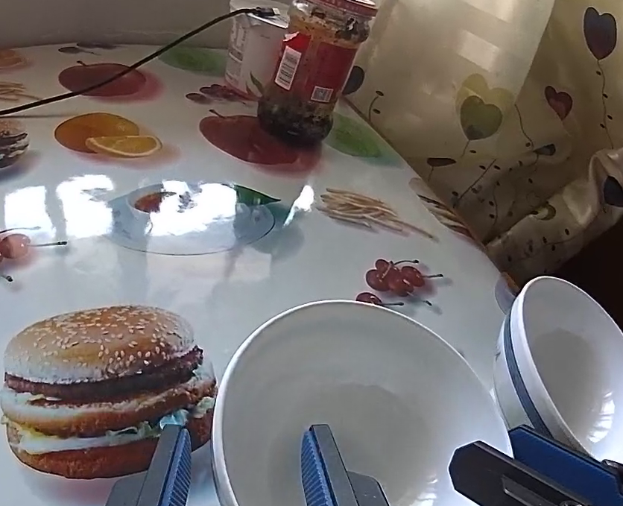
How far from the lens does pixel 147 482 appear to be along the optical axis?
0.087 metres

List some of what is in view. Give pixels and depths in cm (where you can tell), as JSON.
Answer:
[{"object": "red-lidded jar", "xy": [311, 61], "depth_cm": 33.9}, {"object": "grey band", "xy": [524, 394]}, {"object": "curtain", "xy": [528, 45], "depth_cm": 43.3}, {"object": "white cup", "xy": [252, 39], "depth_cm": 39.0}, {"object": "black cord", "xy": [1, 113]}]

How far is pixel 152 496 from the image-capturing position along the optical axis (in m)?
0.082

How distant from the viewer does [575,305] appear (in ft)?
0.757

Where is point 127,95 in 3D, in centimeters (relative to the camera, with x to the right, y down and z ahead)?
(-15.5, -14.4, 36.5)

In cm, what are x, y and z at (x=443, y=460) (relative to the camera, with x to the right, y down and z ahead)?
(5.2, 7.5, 15.4)

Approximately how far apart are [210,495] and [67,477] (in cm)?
5.7

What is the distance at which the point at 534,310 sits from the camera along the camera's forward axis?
0.701ft

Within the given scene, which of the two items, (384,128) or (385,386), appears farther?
(384,128)

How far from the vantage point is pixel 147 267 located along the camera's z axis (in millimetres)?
229

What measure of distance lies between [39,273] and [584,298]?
298 millimetres

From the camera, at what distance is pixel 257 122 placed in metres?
0.398

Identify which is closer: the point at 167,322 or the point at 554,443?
the point at 554,443

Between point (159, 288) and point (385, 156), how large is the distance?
0.279 meters

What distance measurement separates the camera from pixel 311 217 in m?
0.314

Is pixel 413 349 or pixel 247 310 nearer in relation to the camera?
pixel 413 349

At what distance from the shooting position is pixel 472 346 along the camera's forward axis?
0.278 metres

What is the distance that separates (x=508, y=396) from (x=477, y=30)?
42.0cm
